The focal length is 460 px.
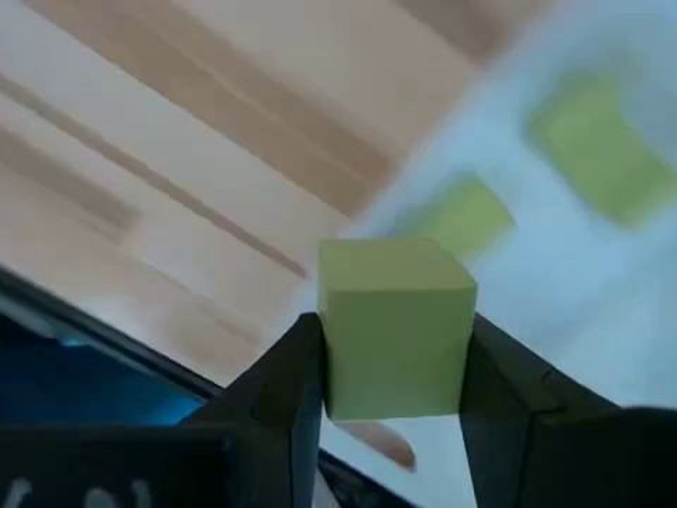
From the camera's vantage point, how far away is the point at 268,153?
22.0 centimetres

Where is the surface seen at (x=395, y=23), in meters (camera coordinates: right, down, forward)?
(0.024, -0.097, 0.193)

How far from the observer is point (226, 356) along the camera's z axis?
0.277m

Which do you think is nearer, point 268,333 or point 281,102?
point 281,102

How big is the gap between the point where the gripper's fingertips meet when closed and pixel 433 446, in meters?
0.169

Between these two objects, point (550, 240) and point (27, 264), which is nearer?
point (550, 240)

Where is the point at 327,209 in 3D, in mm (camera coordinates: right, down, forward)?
(-5, -22, 231)

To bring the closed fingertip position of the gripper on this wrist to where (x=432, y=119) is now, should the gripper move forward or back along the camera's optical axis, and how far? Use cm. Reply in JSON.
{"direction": "forward", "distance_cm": 10.0}

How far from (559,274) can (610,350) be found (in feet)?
0.201

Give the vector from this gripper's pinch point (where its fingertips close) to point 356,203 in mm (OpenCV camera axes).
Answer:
(-1, -44, 119)

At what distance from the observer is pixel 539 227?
0.227 m

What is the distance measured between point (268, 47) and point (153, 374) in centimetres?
20.2

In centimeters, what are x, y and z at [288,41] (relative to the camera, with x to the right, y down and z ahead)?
(-2.2, -9.2, 19.8)

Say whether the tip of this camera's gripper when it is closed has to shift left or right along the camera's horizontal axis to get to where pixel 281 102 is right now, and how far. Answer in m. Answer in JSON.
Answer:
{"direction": "left", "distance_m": 0.036}

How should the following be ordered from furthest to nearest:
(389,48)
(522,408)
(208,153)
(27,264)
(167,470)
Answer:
1. (27,264)
2. (208,153)
3. (389,48)
4. (522,408)
5. (167,470)

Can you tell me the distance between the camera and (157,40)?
20.1cm

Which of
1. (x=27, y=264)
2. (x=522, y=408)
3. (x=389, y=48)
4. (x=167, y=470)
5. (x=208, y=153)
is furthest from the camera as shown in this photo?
(x=27, y=264)

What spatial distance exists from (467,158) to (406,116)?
0.035m

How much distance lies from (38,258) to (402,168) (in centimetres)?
20.7

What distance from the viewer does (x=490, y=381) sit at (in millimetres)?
71

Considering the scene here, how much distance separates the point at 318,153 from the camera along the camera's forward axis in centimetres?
21.9

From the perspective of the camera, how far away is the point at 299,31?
19.7 centimetres

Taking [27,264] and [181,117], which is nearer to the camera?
[181,117]

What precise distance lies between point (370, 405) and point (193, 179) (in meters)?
0.171

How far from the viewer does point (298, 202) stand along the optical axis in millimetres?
231

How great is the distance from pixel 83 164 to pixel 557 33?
0.228 metres

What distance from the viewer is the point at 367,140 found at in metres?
0.215
